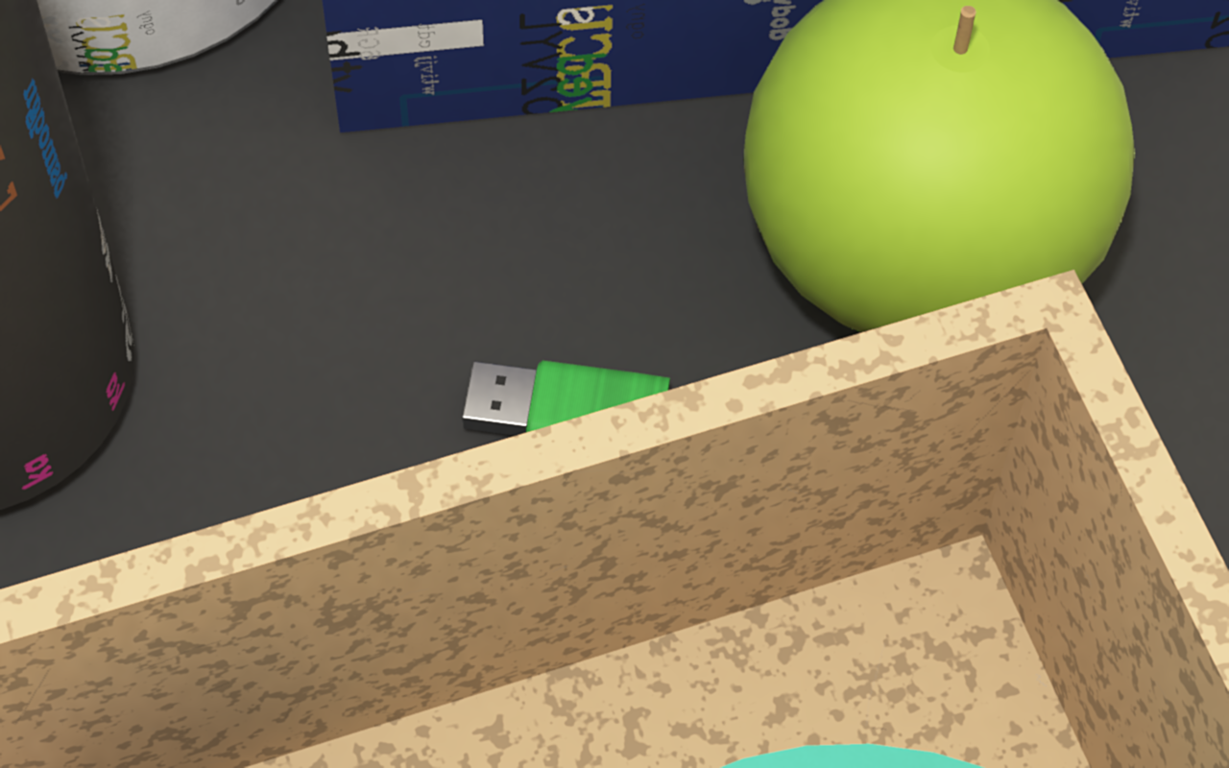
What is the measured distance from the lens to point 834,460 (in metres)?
0.41

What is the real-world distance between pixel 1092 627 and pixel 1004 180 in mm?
76

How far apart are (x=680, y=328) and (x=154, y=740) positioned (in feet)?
0.42

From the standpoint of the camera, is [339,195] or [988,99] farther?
[339,195]

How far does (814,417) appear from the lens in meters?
0.40

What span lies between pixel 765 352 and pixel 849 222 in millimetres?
49

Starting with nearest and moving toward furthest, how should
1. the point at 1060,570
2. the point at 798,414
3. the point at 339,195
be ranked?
1. the point at 798,414
2. the point at 1060,570
3. the point at 339,195

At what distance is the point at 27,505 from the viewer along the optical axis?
18.28 inches

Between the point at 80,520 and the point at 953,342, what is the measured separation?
0.541 ft

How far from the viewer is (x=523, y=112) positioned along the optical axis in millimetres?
507

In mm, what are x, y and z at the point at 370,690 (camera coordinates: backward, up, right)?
(-428, -51, -40)

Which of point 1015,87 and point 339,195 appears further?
point 339,195

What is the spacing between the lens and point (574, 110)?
50.9 centimetres

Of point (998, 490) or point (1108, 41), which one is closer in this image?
point (998, 490)

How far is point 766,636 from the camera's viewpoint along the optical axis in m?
0.45

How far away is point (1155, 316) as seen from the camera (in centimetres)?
48.7

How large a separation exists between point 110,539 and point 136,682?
0.07 meters

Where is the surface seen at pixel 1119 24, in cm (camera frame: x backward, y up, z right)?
(-50.7, 7.0, 9.9)

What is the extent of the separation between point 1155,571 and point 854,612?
0.08 metres

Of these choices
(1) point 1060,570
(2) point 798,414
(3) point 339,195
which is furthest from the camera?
(3) point 339,195

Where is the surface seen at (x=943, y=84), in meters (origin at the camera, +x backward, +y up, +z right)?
(-0.435, 0.050, 0.055)

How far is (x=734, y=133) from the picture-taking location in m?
0.51

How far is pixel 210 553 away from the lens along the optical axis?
0.38m
